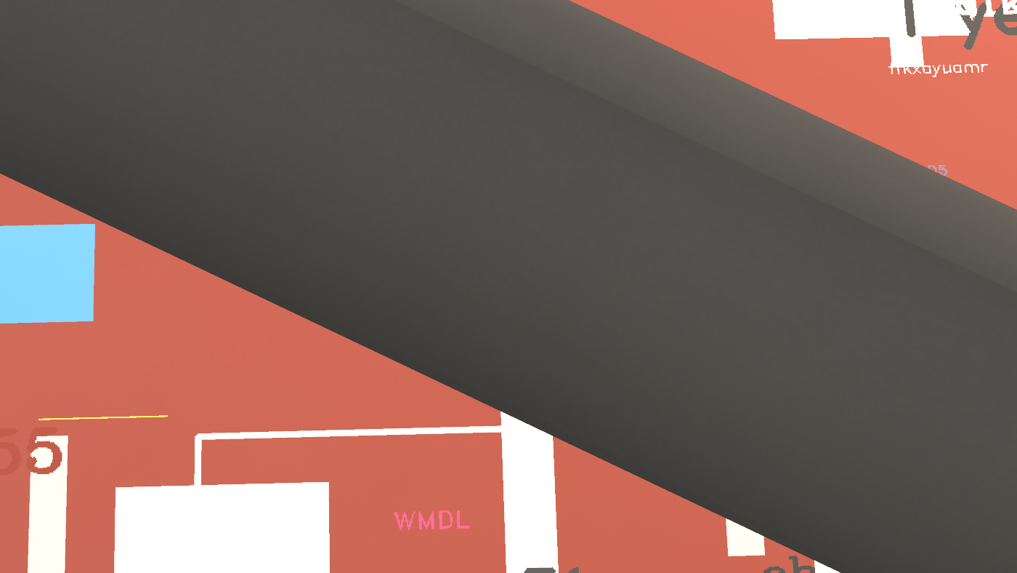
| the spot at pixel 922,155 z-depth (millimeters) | 795 |
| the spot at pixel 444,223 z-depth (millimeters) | 390 |
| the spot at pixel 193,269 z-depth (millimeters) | 780 |
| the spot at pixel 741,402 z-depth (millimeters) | 390 |
